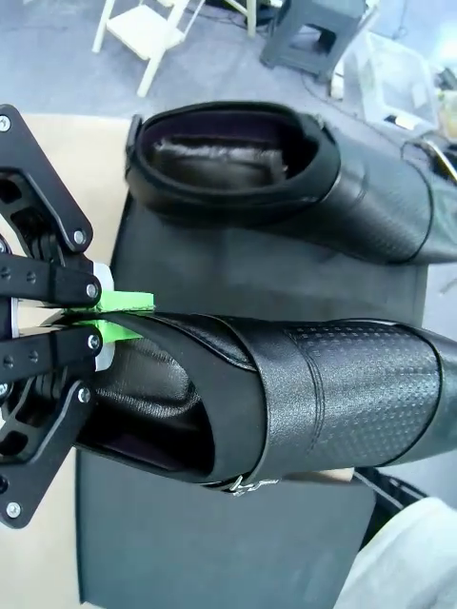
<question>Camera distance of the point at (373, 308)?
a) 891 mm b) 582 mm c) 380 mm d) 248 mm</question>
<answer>d) 248 mm</answer>
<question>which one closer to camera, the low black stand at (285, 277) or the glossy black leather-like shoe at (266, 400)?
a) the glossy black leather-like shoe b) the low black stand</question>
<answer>a) the glossy black leather-like shoe</answer>
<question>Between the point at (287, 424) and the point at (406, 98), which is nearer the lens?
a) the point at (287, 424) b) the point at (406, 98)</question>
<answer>a) the point at (287, 424)</answer>
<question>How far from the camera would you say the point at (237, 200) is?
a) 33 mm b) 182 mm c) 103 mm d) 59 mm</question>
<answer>b) 182 mm</answer>
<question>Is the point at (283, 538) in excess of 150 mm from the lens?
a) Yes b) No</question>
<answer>a) Yes</answer>
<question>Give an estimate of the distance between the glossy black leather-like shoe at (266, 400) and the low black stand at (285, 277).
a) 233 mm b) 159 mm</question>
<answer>b) 159 mm</answer>
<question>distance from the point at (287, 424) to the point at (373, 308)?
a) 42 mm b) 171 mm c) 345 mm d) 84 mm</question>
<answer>b) 171 mm</answer>
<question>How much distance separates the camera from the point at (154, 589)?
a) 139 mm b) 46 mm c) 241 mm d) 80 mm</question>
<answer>c) 241 mm</answer>
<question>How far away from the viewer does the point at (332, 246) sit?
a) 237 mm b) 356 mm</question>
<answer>a) 237 mm</answer>
